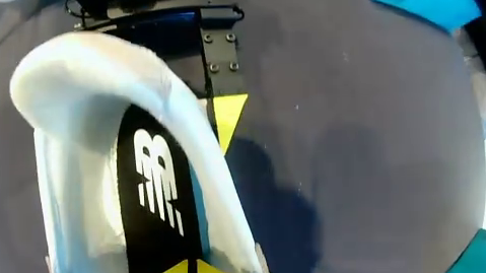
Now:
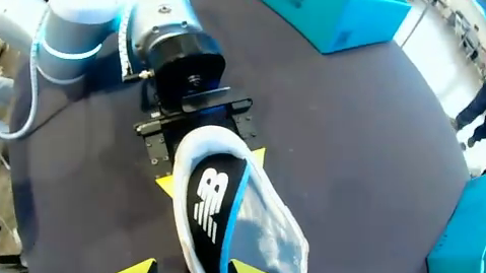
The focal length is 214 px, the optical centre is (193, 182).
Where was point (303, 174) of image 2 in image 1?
[305, 153]
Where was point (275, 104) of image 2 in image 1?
[285, 33]
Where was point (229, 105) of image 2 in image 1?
[197, 12]
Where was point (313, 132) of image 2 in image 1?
[336, 92]
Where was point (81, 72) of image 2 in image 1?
out of view
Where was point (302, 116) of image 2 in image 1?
[325, 62]
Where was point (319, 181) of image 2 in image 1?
[326, 171]
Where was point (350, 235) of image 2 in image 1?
[343, 262]
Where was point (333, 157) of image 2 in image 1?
[357, 141]
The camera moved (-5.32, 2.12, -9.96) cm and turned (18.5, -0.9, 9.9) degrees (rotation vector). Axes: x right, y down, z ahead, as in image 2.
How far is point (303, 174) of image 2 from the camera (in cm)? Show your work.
Same point in image 1: (305, 153)
Lens distortion: too large to triangulate
Depth by eye ≈ 24.6 cm
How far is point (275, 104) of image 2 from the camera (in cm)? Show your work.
Same point in image 1: (285, 33)
Lens distortion: too large to triangulate
Depth by eye ≈ 27.0 cm
